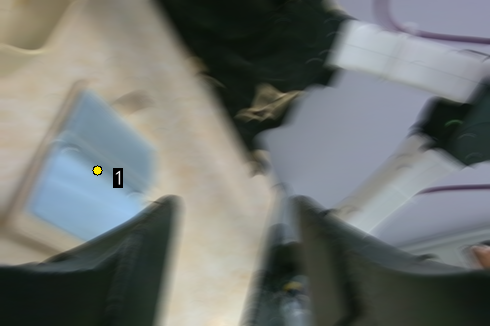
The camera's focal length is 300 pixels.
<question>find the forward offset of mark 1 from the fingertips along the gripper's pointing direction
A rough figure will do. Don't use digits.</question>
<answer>seven centimetres</answer>
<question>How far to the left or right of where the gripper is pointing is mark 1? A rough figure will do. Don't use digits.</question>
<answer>eleven centimetres left</answer>
